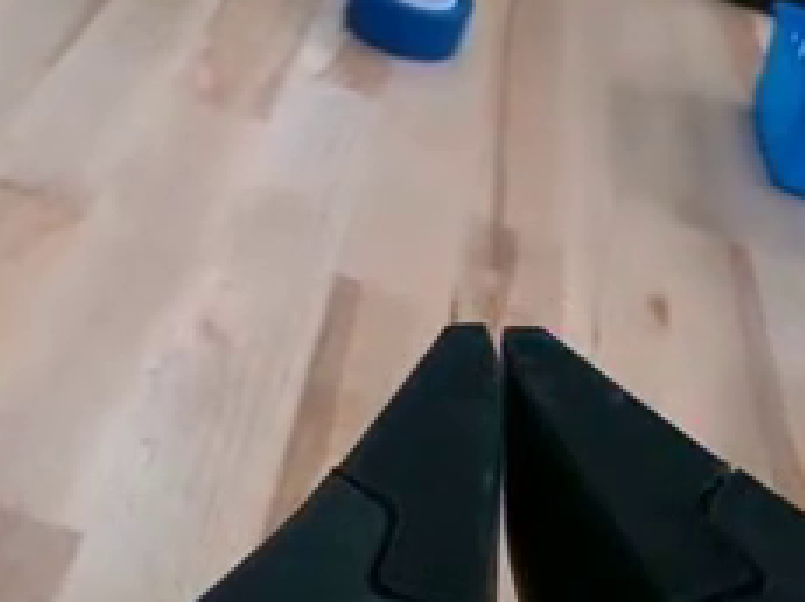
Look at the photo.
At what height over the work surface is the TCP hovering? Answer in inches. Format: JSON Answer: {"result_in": 7.2}
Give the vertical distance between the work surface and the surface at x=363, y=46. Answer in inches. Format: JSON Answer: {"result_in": 0.0}
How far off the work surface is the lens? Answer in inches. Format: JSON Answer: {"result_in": 9.9}
